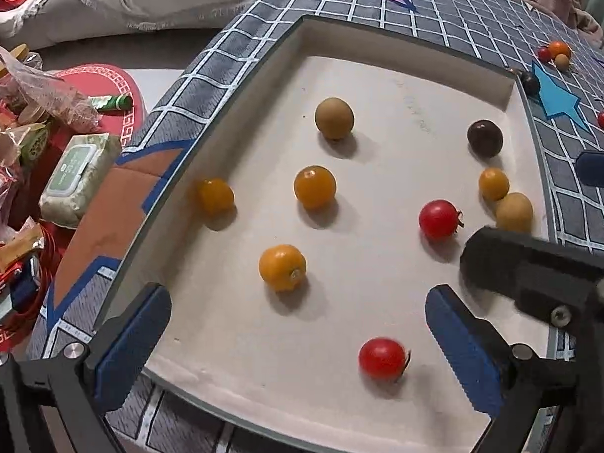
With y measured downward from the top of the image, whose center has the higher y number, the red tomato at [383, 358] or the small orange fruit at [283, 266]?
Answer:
the red tomato
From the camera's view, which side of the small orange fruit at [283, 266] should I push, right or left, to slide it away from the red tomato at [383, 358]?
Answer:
right
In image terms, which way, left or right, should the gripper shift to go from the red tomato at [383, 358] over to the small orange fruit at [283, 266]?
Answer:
left
